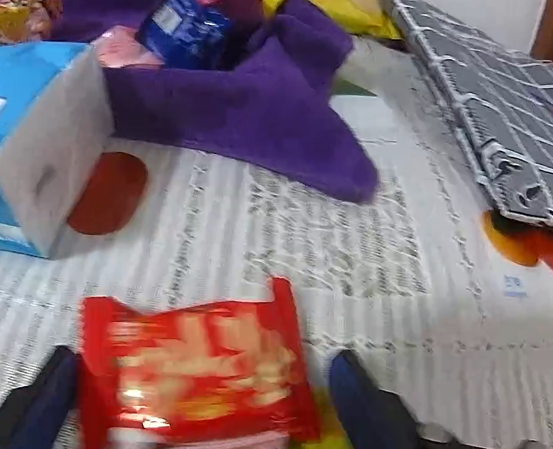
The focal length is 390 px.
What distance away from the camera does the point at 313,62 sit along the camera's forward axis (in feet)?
0.71

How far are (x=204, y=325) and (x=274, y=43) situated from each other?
0.17 m

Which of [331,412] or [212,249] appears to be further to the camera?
[212,249]

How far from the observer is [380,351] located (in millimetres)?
128

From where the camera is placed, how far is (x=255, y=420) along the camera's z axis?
0.09 meters

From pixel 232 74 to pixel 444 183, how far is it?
123 millimetres

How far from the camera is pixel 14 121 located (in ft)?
0.32

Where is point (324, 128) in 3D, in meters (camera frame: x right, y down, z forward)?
(0.023, -0.044, 0.175)

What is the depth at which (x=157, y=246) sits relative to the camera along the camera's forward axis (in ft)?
0.47

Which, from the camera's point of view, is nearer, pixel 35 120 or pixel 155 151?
pixel 35 120

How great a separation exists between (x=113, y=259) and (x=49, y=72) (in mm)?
78

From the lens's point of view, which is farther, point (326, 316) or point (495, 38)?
point (495, 38)

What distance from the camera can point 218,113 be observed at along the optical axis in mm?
171

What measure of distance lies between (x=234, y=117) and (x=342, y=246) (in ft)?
0.25

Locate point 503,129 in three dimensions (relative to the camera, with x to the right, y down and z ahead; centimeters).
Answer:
(14.1, -5.9, 20.1)

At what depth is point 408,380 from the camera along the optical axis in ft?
0.40

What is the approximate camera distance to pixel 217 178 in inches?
6.79

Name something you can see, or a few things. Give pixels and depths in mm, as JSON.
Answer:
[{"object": "red packet", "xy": [197, 376], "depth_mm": 92}]
